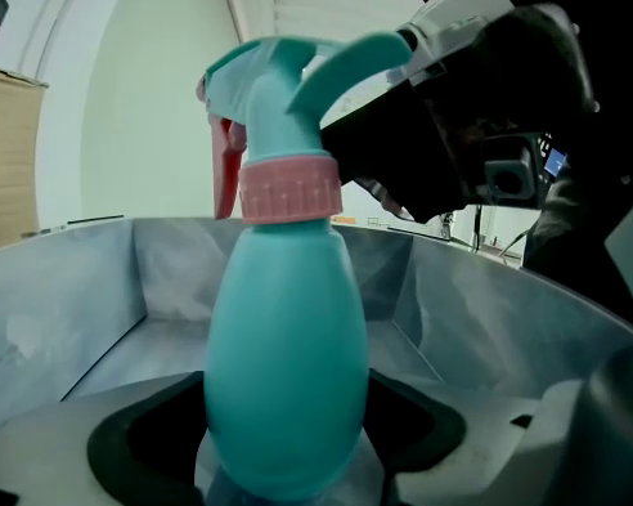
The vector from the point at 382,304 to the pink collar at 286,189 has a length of 0.234 m.
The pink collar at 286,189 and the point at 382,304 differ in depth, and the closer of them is the pink collar at 286,189.
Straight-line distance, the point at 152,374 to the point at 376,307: 0.272 m.
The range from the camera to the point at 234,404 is 0.061 m.
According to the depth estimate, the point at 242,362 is 0.062 m from the camera.
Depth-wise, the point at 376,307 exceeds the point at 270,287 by 0.191 m.
